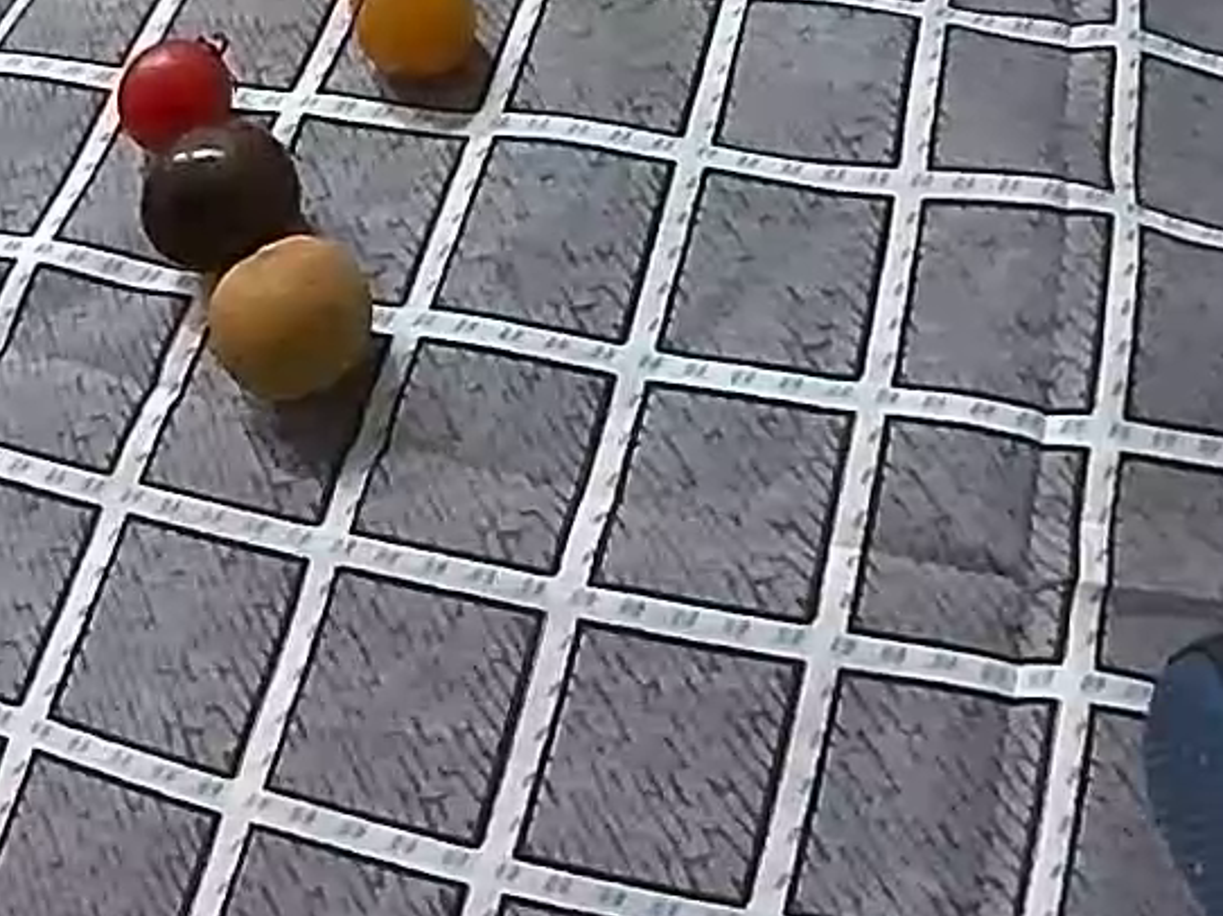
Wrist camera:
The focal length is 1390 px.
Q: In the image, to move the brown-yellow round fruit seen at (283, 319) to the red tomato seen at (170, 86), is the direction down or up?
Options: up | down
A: up
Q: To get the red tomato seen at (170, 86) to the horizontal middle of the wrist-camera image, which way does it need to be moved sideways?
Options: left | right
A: right
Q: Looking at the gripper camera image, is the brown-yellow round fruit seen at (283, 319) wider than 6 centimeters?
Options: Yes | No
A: No
